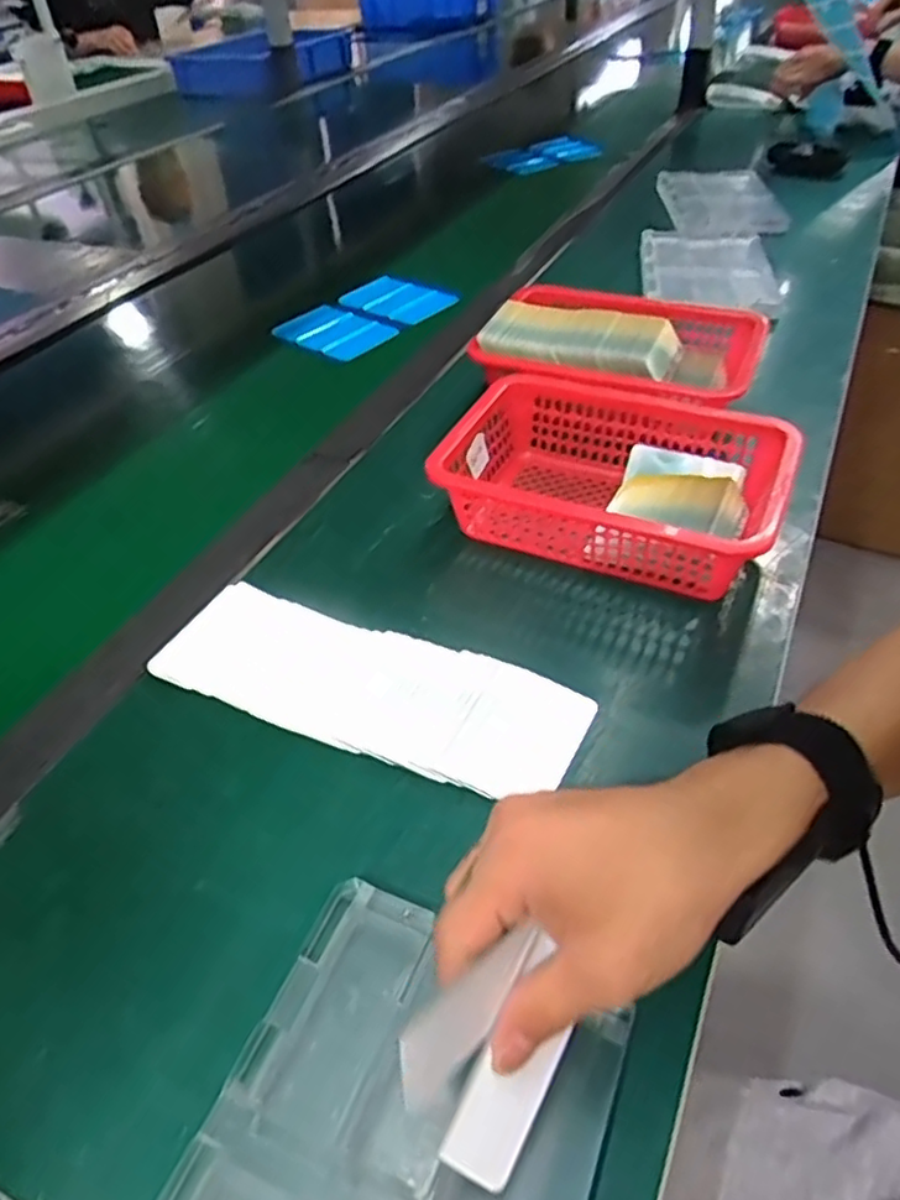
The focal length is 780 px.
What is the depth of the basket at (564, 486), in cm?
54.2
